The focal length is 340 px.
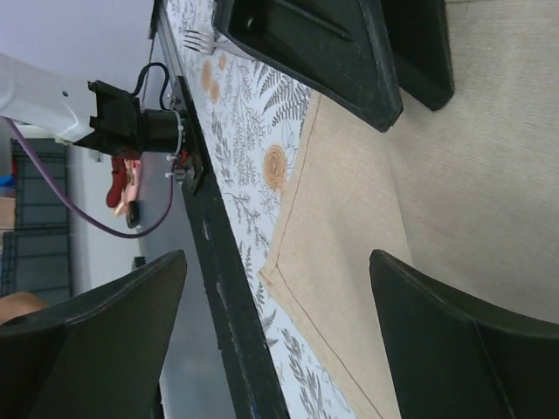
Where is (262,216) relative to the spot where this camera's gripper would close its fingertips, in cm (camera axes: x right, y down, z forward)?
(-1.5, -1.7, 18.3)

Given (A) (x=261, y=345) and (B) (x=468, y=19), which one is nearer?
(B) (x=468, y=19)

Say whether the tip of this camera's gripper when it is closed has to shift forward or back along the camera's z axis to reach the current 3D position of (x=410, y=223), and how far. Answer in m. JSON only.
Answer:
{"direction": "forward", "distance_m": 0.037}

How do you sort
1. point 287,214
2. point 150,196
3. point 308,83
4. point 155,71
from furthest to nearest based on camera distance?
point 150,196, point 155,71, point 287,214, point 308,83

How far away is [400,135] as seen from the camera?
0.623ft

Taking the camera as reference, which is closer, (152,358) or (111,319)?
(111,319)

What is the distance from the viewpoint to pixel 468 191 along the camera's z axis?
15.8 centimetres

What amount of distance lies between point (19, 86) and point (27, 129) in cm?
114.2

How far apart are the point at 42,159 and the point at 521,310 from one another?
2.996 metres

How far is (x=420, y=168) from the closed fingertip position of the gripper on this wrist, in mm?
92

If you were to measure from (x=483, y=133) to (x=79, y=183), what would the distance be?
2809mm

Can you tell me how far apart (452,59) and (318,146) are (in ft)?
0.346

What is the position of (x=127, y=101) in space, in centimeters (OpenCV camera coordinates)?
(-20.1, -14.8, 45.1)

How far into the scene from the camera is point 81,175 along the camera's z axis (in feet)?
8.284

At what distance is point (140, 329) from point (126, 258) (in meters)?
2.466

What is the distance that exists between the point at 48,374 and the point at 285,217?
0.766 ft

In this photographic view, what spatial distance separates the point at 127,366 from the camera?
94mm

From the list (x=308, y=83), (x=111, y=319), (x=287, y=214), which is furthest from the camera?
(x=287, y=214)

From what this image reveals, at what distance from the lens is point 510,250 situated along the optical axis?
0.472 ft

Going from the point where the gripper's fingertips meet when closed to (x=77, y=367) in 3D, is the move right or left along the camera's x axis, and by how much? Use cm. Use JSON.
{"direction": "left", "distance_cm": 4.1}

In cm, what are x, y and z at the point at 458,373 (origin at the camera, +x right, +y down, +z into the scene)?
(4.0, 3.5, 7.5)

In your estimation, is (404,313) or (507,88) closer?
(404,313)

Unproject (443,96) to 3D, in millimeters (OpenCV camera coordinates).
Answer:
(78, -56, 162)

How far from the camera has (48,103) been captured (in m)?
0.366

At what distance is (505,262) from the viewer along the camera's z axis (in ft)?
0.477

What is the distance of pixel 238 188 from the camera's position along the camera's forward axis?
14.70 inches

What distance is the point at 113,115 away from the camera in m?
0.430
